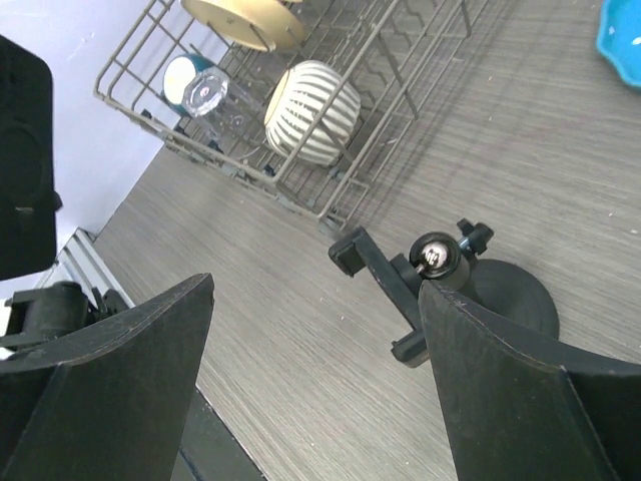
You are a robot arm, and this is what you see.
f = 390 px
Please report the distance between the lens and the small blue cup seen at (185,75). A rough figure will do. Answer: 0.52 m.
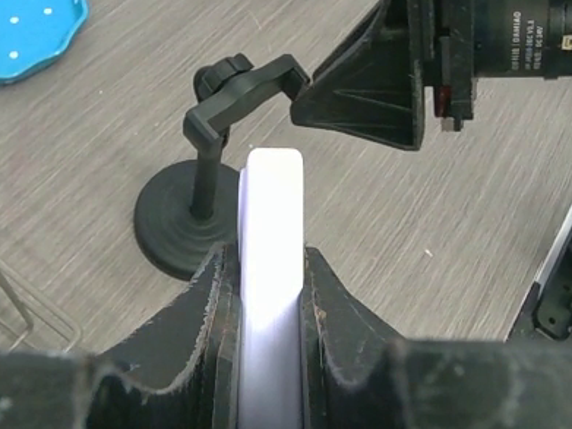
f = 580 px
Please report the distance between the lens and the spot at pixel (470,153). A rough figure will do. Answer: 0.60 m.
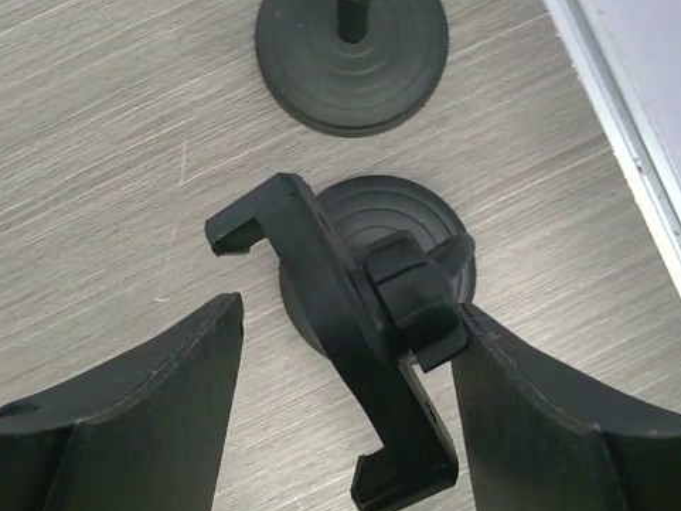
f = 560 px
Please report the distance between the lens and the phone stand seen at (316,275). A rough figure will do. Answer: 0.12 m.
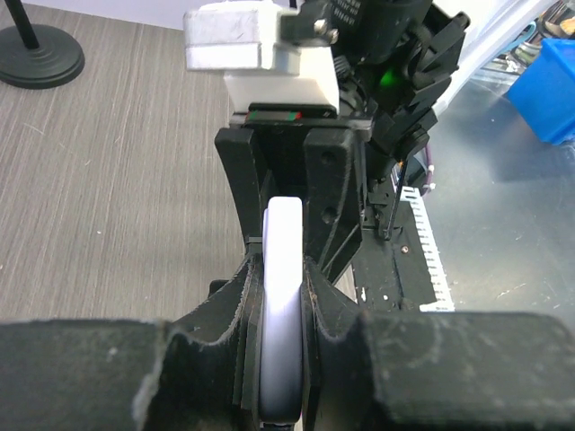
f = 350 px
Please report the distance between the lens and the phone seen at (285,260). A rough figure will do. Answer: 0.11 m.
